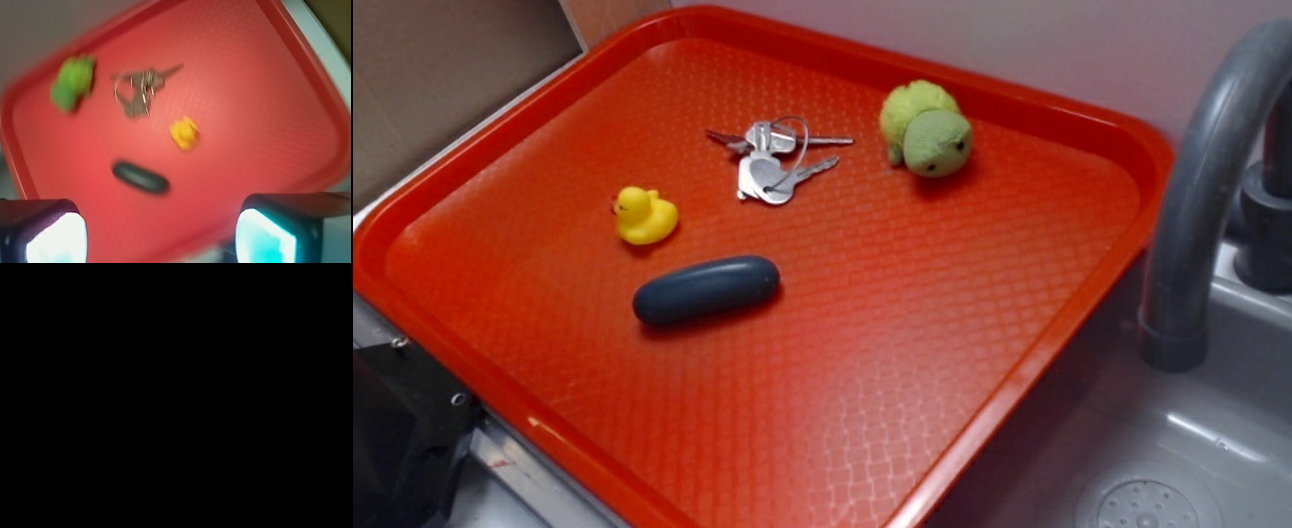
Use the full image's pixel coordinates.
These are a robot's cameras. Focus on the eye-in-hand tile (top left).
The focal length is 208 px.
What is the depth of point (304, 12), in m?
0.237
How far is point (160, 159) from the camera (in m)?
0.251
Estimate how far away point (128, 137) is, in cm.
25.9
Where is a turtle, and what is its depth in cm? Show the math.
Pixel: (73, 83)
Endpoints: (61, 109), (87, 56)
Span in the image = sqrt((87 - 61)**2 + (109 - 56)**2) = 59 px
Physical span ~ 8.0 cm
Distance = focal length * physical span / span in the image = 208 * 8.0 / 59 = 28.2 cm
